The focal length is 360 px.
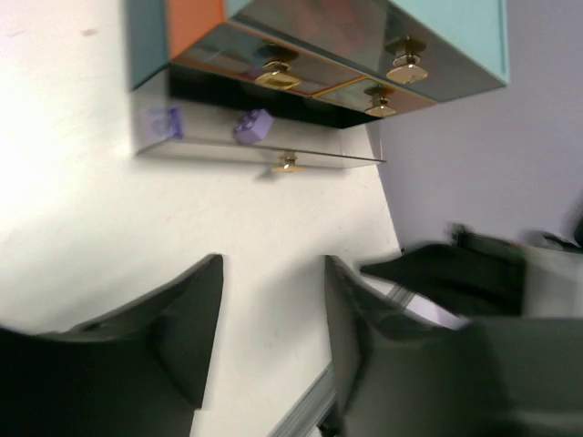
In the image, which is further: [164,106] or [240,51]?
[164,106]

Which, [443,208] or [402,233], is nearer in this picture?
[443,208]

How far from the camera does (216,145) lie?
1.200 ft

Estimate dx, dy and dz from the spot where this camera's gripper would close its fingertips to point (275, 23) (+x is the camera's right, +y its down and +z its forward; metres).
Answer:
(-0.001, -0.146, 0.082)

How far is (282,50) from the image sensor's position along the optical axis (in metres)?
0.27

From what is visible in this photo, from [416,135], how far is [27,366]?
0.65 m

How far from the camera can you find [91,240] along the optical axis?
30.7cm

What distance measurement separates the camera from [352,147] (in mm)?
579

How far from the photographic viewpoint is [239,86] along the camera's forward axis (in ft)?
1.38

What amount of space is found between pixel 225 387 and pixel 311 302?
0.536ft

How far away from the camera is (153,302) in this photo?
9.2 centimetres

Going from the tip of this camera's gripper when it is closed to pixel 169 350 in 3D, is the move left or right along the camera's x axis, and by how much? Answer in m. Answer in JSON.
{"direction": "left", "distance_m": 0.021}

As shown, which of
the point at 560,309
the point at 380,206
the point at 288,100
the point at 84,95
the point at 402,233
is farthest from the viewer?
the point at 402,233

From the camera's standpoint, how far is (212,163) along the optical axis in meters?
0.40

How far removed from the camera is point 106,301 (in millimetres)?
314

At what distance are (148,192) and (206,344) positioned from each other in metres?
0.26

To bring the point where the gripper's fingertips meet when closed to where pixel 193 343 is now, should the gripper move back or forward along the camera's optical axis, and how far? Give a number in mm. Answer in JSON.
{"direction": "back", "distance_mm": 47}

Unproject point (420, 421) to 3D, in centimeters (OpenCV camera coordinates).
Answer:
(1.8, 2.7, 4.7)

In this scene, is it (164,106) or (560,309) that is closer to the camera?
(560,309)

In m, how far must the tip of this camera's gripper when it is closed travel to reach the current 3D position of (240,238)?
0.27

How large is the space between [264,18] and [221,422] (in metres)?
0.39

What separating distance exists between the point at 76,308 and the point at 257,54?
0.837ft

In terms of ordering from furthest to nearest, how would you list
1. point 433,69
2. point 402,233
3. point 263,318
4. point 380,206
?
point 402,233, point 380,206, point 263,318, point 433,69

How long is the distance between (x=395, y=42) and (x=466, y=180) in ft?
1.29

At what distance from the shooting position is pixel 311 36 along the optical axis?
257mm

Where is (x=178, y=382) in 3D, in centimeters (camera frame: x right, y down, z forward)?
(-2.6, 4.0, 8.9)

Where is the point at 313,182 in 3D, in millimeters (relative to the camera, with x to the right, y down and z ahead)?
(42, -56, 512)
